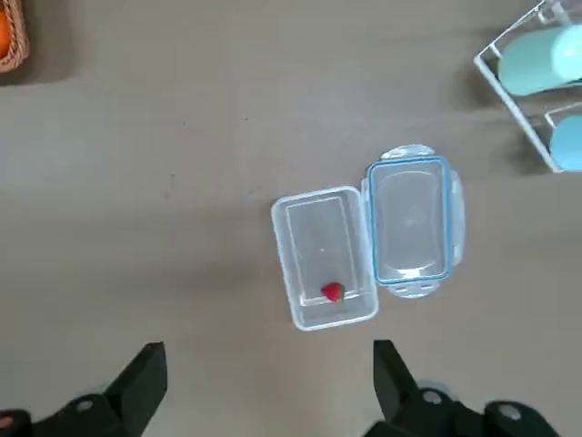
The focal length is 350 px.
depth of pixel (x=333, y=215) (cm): 56.4
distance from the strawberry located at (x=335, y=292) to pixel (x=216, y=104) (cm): 34.8
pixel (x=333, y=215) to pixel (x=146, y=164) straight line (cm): 30.4
